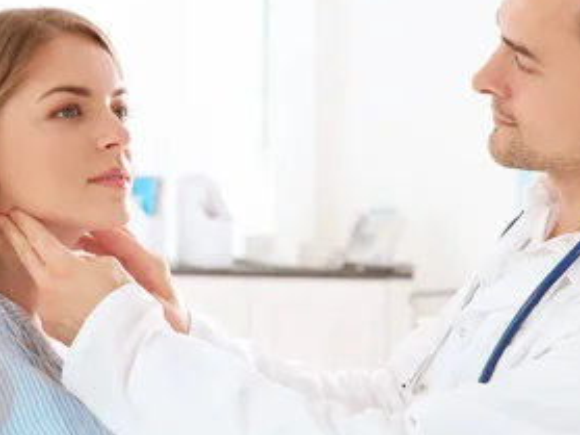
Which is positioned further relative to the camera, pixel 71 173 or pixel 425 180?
pixel 425 180

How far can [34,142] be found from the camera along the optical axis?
1.71 meters

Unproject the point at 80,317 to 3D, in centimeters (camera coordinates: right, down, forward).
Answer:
(-22, 11, 166)

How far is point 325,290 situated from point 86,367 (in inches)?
130

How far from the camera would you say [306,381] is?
2.12 m

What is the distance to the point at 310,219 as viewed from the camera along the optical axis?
18.0 feet

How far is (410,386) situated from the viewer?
6.42ft

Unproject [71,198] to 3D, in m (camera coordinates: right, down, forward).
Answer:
(-0.24, -0.02, 1.73)

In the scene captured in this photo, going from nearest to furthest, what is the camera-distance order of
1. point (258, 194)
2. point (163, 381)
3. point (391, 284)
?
point (163, 381)
point (391, 284)
point (258, 194)

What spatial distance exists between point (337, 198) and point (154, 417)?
3950mm

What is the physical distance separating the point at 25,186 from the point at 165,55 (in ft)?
12.8

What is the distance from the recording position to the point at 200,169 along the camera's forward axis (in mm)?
5688

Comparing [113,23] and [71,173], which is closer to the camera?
[71,173]

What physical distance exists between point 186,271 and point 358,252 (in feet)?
1.87

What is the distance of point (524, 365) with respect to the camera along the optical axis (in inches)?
64.2

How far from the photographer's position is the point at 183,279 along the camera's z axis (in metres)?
5.00

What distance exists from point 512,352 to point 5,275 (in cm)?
58

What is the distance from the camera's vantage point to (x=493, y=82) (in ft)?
5.90

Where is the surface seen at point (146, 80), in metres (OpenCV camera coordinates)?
(-0.51, -0.49, 5.60)

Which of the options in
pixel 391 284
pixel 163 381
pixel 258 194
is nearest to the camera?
pixel 163 381

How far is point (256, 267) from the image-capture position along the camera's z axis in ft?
16.6

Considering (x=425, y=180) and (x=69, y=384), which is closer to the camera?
(x=69, y=384)

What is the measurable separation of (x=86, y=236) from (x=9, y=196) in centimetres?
23
